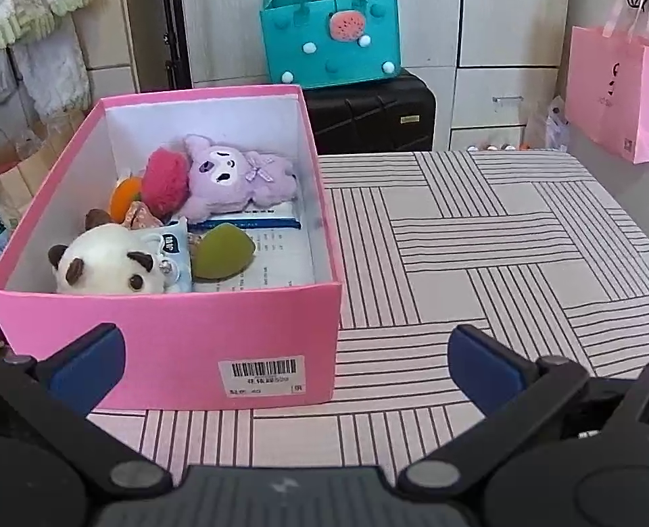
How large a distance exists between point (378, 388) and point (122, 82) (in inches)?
48.32

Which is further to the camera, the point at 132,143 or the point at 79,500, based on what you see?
the point at 132,143

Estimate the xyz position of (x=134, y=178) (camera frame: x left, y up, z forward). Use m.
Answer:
(0.182, 0.081, 0.456)

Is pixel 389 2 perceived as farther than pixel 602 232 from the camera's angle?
Yes

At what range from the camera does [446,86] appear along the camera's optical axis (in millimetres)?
1292

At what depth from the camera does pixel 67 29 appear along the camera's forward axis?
105.8 cm

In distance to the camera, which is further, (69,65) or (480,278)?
(69,65)

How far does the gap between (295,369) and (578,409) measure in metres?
0.215

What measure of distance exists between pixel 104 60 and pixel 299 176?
1004 mm

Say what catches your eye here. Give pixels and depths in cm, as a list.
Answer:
- pink paper bag [614, 99]: 97.1 cm
- red-pink pompom [164, 180]: 43.2 cm
- striped table [516, 255]: 44.5 cm
- teal bag [333, 28]: 95.3 cm
- pink box [171, 336]: 26.3 cm
- black suitcase [374, 116]: 106.5 cm

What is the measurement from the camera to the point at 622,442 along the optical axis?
6.4cm

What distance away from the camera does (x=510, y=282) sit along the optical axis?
417 mm

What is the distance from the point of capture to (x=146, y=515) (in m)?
0.050

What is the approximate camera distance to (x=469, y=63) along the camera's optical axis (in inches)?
49.41

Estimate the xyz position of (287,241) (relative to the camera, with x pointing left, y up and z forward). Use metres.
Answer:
(0.033, 0.020, 0.450)

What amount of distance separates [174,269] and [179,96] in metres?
0.198

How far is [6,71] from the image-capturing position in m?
1.127

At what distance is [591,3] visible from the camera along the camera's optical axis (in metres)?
1.075
